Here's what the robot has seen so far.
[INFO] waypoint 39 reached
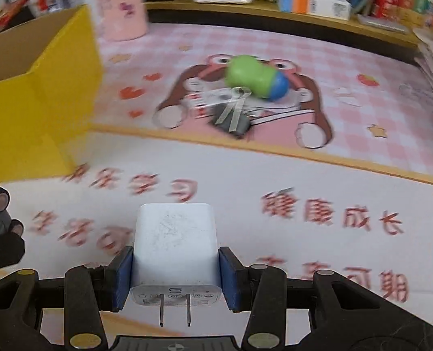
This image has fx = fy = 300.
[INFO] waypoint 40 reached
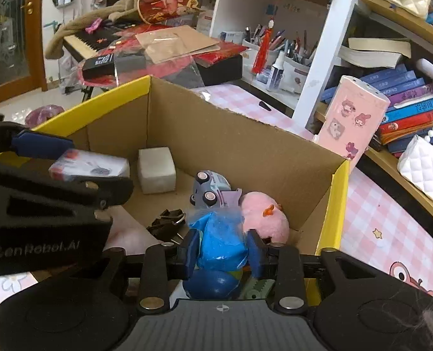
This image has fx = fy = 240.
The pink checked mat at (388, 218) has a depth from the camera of 0.326 metres.
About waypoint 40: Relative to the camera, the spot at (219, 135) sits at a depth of 0.251 metres.
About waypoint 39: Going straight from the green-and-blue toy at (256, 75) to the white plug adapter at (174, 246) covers 0.269 metres.
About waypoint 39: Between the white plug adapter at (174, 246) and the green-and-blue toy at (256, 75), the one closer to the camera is the white plug adapter.
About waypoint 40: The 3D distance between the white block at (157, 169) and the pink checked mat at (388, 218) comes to 0.379 metres.
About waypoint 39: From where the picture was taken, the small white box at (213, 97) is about 0.344 metres away.
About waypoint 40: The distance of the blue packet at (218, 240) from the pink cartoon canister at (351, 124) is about 0.287 metres.
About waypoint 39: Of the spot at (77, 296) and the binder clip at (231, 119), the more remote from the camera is the binder clip at (231, 119).
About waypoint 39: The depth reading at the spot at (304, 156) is 0.303 metres.
